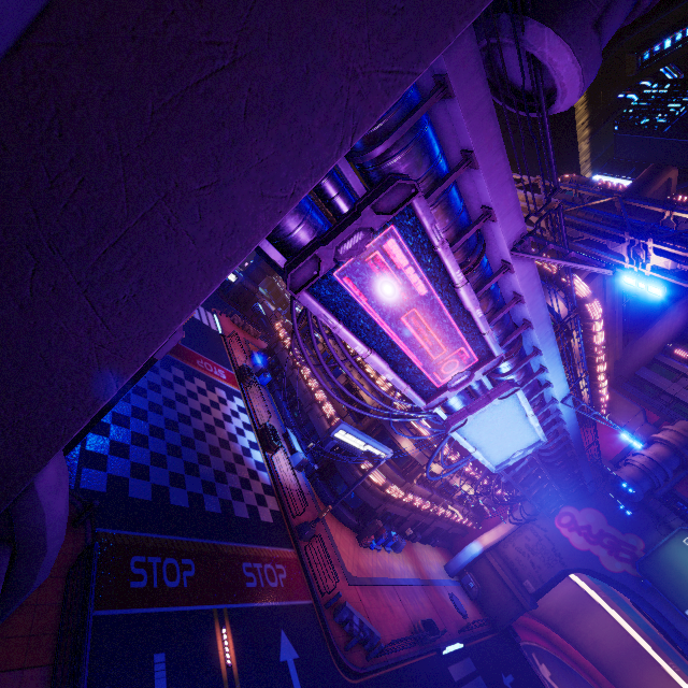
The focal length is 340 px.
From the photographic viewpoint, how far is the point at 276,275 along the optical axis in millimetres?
78812

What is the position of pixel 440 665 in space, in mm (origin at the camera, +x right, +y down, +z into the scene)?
(5922, 19816, 21172)

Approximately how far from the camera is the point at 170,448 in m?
17.3

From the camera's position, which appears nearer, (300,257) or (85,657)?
(300,257)

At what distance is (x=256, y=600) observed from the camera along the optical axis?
14477 mm

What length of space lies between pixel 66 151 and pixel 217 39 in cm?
190

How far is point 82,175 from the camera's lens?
3.61 metres

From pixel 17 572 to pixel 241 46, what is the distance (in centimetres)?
912

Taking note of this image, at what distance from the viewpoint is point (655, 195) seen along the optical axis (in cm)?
5112

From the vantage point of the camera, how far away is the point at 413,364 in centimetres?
980

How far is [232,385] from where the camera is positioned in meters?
28.5

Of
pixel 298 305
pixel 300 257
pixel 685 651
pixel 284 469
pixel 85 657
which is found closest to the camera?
pixel 300 257

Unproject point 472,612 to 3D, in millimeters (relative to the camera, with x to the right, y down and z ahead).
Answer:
(11542, 24097, 30906)

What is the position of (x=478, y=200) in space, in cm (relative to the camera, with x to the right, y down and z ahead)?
(324, -345, 826)

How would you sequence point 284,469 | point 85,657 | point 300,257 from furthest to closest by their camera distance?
1. point 284,469
2. point 85,657
3. point 300,257

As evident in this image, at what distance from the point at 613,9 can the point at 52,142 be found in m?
9.09

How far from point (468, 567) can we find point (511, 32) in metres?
41.3

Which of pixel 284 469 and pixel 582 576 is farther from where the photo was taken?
pixel 582 576

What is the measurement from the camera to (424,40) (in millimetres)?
4336

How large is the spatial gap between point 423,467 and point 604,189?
2450 cm

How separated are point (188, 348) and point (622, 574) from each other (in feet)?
135

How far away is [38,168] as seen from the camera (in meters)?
3.43

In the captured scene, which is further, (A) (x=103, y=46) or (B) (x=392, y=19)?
(B) (x=392, y=19)
